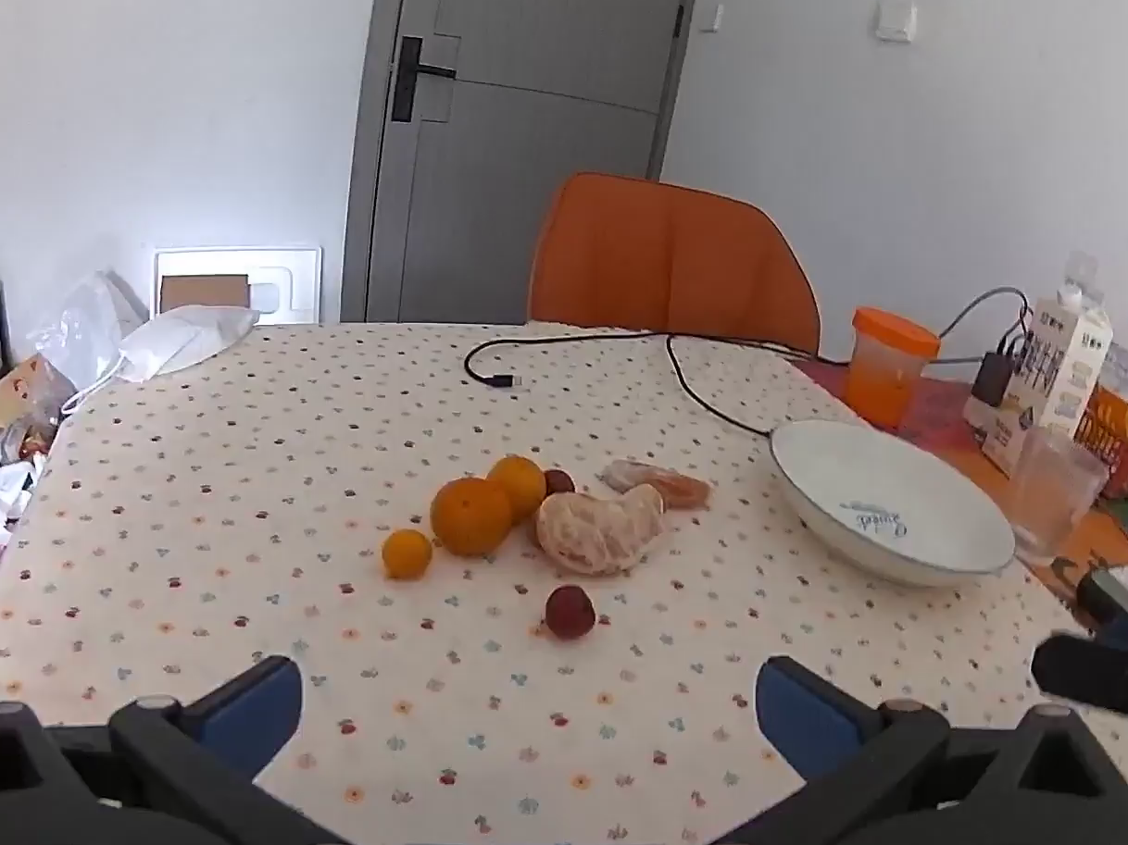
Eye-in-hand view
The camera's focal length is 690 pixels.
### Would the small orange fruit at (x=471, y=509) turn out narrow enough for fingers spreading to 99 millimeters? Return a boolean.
true

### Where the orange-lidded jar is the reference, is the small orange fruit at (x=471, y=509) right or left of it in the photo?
left

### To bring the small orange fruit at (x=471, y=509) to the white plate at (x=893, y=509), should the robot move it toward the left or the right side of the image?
right

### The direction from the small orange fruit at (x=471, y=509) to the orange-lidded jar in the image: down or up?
up

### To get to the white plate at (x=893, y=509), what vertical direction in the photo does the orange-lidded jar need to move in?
down

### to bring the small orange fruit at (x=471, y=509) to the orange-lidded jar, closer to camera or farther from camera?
farther

